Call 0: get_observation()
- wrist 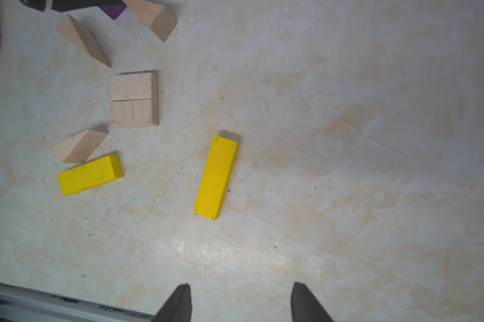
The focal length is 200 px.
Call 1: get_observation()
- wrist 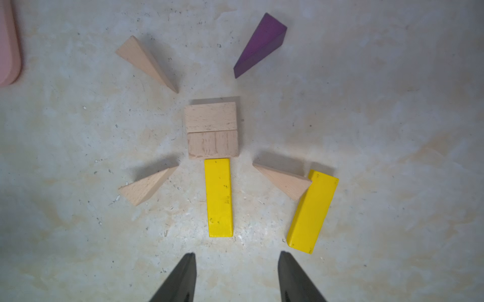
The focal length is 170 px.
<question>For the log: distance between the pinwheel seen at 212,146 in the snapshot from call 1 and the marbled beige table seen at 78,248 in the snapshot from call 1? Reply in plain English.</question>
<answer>The straight-line distance between the pinwheel seen at 212,146 in the snapshot from call 1 and the marbled beige table seen at 78,248 in the snapshot from call 1 is 9.3 inches.</answer>
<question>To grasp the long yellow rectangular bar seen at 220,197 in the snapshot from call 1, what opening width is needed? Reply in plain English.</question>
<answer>The width across the long yellow rectangular bar seen at 220,197 in the snapshot from call 1 works out to 1.2 inches.</answer>
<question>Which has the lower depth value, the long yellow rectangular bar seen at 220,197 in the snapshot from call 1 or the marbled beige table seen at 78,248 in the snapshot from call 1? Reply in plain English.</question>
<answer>From the camera's viewpoint, the closer of the long yellow rectangular bar seen at 220,197 in the snapshot from call 1 and the marbled beige table seen at 78,248 in the snapshot from call 1 is the long yellow rectangular bar.</answer>
